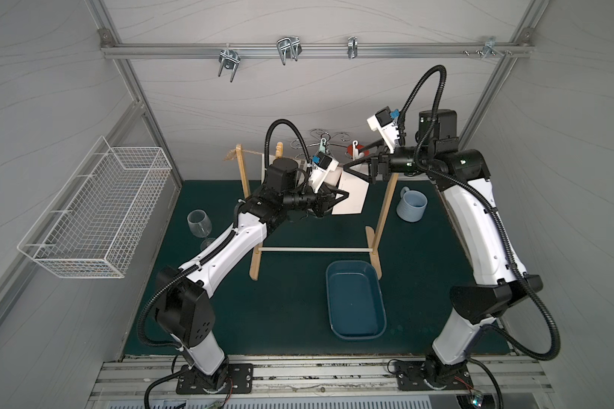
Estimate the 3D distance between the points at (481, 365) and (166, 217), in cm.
117.3
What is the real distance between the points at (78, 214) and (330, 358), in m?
0.76
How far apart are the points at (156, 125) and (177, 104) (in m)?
0.12
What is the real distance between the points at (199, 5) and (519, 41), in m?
0.92
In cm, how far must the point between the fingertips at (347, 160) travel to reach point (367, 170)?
8.7
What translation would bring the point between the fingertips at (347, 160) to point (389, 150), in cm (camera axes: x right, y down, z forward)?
7.7, -0.8, -7.8
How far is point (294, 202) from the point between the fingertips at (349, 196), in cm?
16.0
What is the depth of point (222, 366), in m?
0.66
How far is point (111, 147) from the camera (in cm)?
77.0
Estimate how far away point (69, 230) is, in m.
0.63
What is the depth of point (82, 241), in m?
0.66
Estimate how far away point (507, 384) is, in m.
0.75
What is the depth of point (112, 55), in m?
0.80
